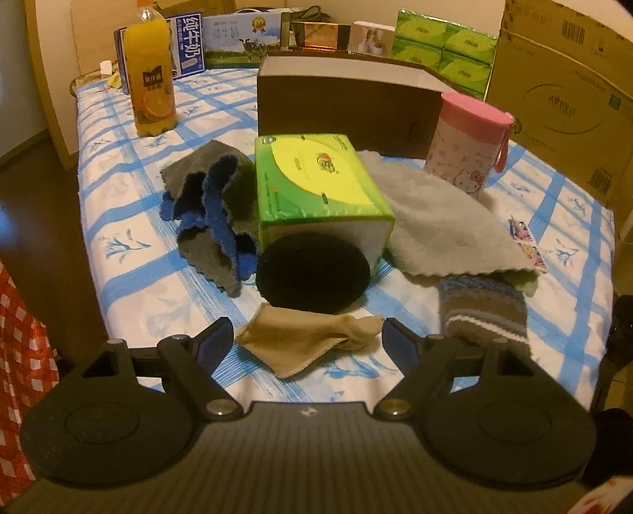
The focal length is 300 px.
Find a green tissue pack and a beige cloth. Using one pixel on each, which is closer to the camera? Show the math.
Green tissue pack: at (315, 184), depth: about 21.8 cm
Beige cloth: at (287, 339), depth: about 18.5 cm
Depths: 18.5 < 21.8
Closer to the camera: beige cloth
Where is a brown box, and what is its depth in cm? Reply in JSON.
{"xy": [385, 104], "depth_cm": 36.1}
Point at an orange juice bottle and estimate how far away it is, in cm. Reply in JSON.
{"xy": [146, 40], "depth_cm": 34.6}
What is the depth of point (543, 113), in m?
0.457
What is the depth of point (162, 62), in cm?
39.2
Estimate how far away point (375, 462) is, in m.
0.042
